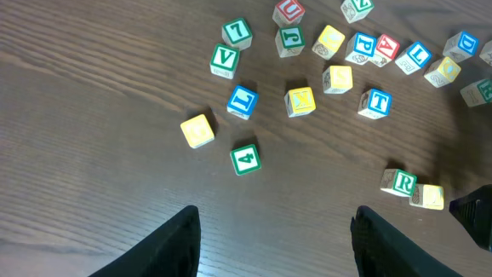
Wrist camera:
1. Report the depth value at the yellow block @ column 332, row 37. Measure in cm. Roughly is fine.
37 cm
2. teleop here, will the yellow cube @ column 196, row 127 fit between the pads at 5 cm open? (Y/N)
Y
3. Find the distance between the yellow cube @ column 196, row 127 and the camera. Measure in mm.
324 mm
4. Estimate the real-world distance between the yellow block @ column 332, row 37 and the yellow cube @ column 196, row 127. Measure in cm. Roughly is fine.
21 cm
